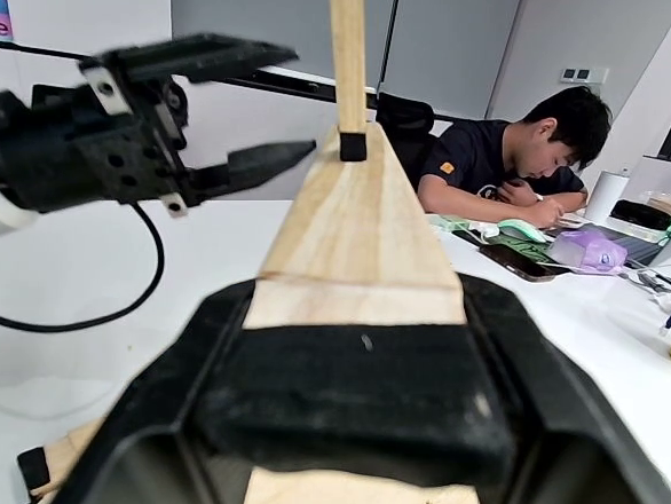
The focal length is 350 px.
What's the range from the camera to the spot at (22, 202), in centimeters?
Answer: 16.9cm
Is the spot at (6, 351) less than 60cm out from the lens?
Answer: yes
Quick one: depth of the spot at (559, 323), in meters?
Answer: 0.496m
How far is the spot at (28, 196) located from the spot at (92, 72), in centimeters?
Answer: 6.8cm
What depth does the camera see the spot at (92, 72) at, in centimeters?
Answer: 14.2cm
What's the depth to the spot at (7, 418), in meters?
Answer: 0.245m
